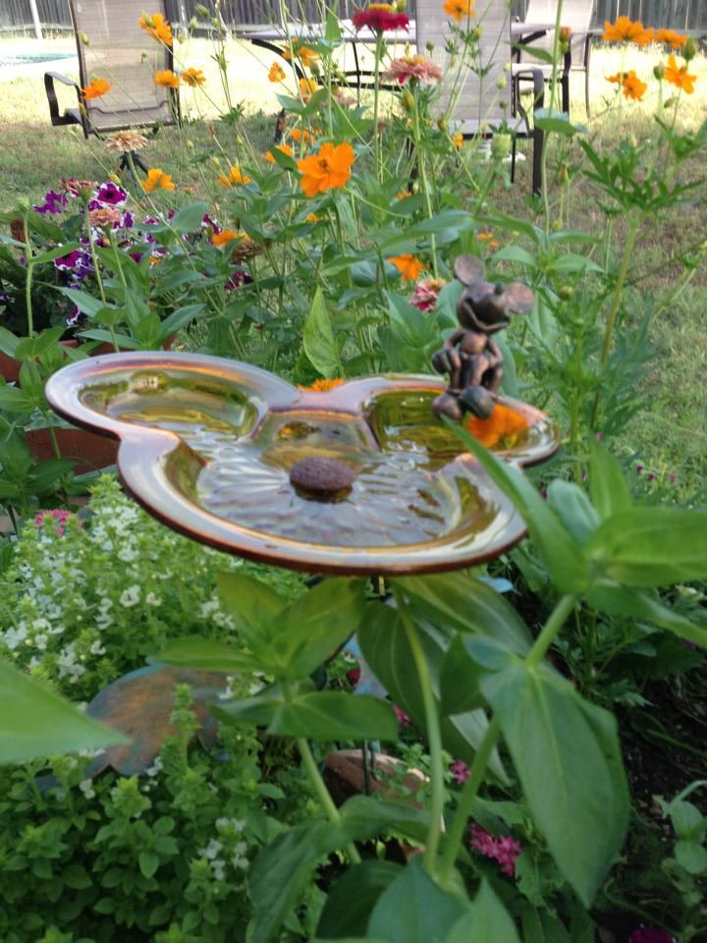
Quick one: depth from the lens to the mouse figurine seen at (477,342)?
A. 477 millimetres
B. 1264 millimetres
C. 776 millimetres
C
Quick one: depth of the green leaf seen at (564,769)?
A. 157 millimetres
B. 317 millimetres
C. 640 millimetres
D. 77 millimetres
C
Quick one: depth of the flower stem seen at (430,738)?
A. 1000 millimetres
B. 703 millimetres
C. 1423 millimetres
B
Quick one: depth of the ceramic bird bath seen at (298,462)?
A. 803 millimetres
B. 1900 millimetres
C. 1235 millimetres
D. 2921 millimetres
A
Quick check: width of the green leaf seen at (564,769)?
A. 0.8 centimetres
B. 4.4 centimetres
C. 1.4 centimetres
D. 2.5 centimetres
B
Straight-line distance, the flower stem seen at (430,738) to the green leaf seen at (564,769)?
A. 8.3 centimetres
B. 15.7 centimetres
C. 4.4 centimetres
A
